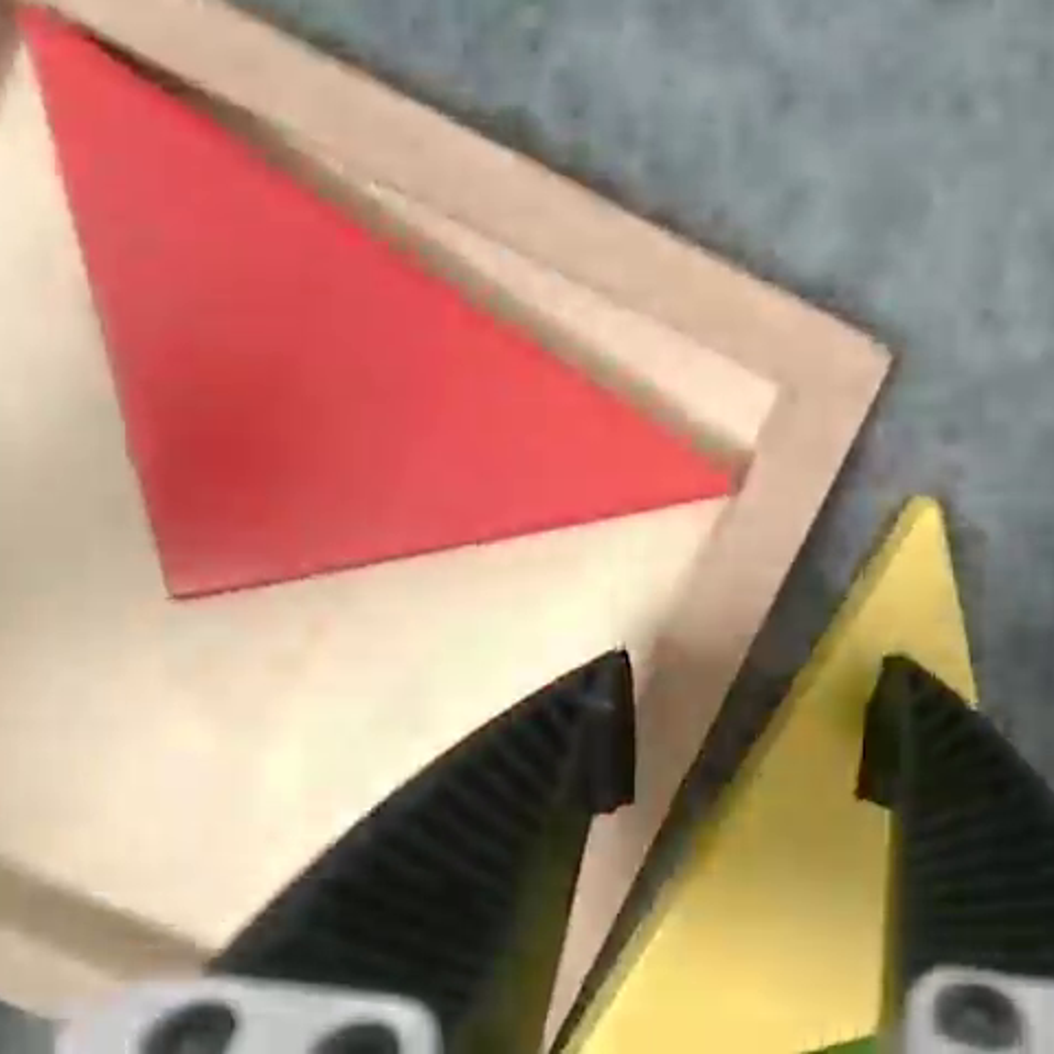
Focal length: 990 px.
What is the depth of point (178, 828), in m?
0.134
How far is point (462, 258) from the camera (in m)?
0.123
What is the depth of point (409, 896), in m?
0.086
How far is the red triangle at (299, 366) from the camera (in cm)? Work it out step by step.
Actual size ≈ 4.7 cm
Edges: (163, 570), (383, 242)
Size in pixels = √((383 - 163)² + (570 - 242)²) = 395 px
Depth = focal length · actual size / size in pixels = 990 · 4.7 / 395 = 11.8 cm
